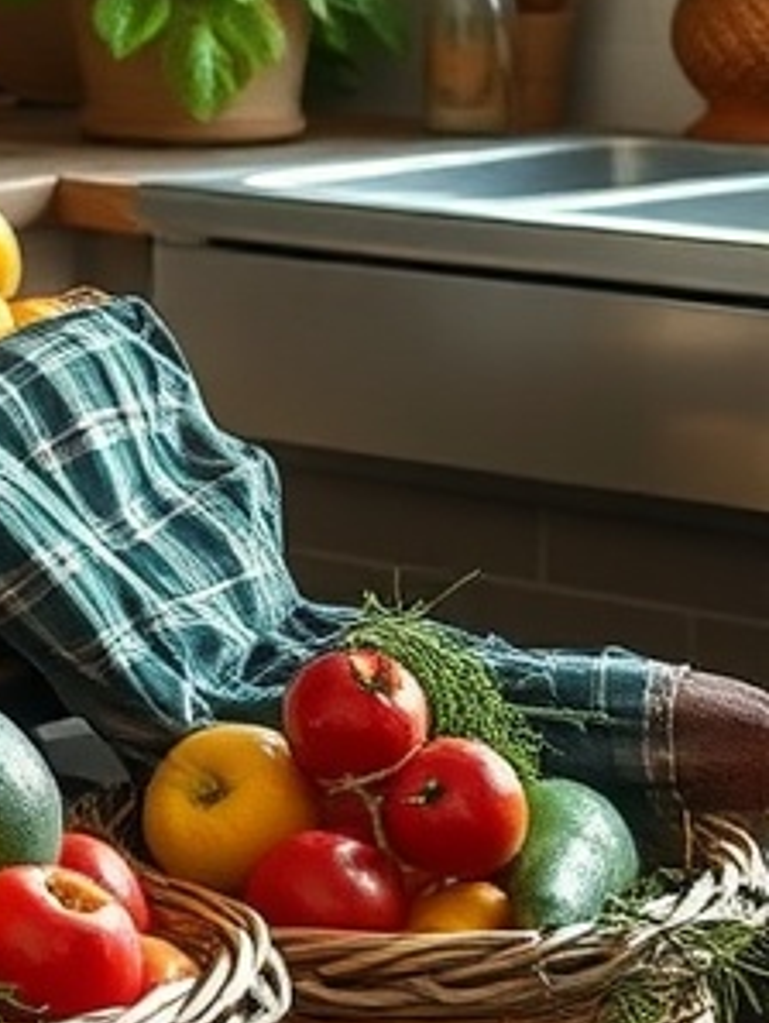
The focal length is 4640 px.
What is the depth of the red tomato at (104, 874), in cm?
285.0
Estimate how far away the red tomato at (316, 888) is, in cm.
299.4
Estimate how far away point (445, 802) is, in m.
2.973
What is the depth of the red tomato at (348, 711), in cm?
298.2
